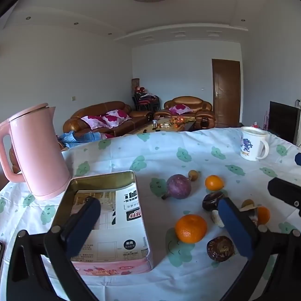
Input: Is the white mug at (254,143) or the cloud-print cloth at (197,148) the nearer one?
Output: The closer one is the white mug.
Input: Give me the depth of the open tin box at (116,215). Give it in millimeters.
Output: About 236 mm from the camera.
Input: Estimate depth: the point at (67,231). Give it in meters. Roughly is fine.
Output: Roughly 0.06 m.
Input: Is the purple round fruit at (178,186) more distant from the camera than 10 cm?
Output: Yes
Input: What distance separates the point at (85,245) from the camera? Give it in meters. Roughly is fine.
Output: Estimated at 0.17 m.
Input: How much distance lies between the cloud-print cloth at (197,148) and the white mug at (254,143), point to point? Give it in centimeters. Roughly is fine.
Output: Roughly 19 cm in a straight line.
